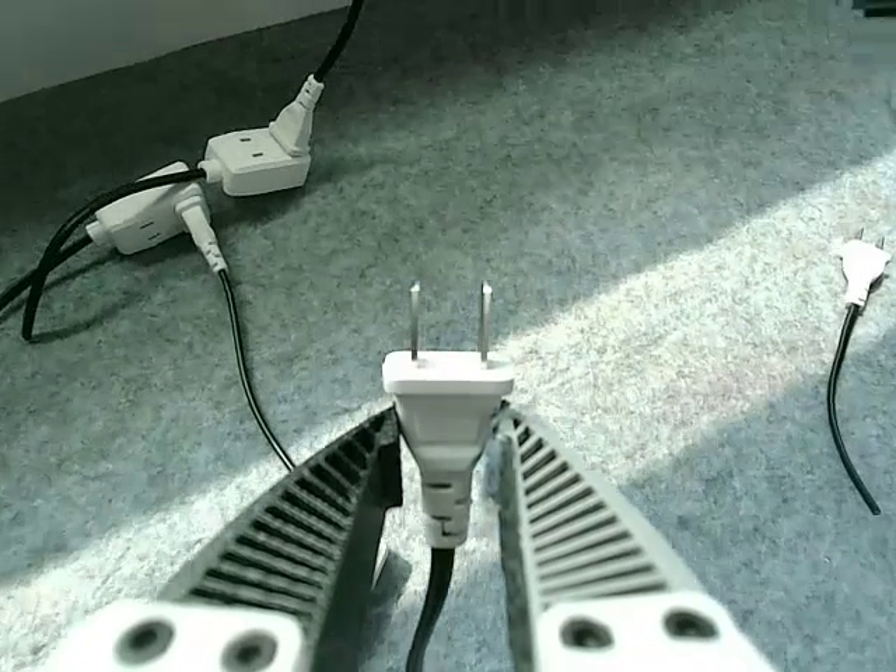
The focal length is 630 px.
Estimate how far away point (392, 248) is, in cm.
34.3
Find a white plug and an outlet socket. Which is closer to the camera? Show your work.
White plug: at (445, 406), depth ≈ 11.9 cm
Outlet socket: at (256, 161), depth ≈ 32.5 cm
Depths: 11.9 < 32.5
Closer: white plug
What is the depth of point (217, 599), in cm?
7.8
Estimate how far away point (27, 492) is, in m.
0.266
